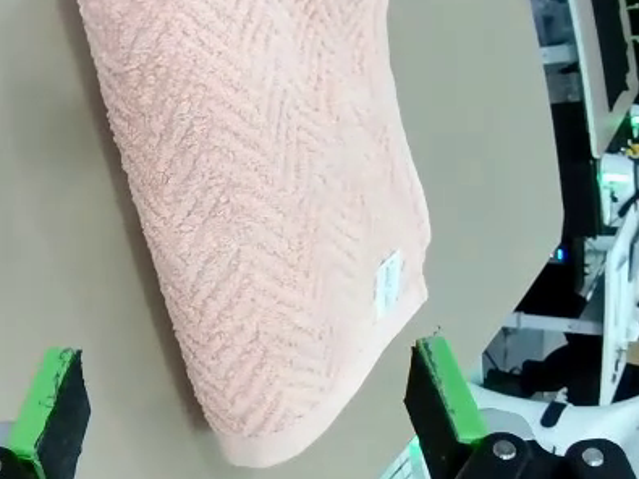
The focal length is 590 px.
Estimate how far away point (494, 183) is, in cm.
58.1
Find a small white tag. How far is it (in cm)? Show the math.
Location: (389, 274)
Endpoints: (384, 315), (390, 255)
Span in pixels = sqrt((390 - 384)^2 + (315 - 255)^2) = 60 px
True span: about 3.5 cm
Distance = focal length * true span / span in pixels = 590 * 3.5 / 60 = 34.4 cm
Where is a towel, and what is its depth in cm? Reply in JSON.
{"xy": [235, 21], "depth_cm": 23.8}
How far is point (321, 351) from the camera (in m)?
0.28
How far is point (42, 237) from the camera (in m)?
0.24
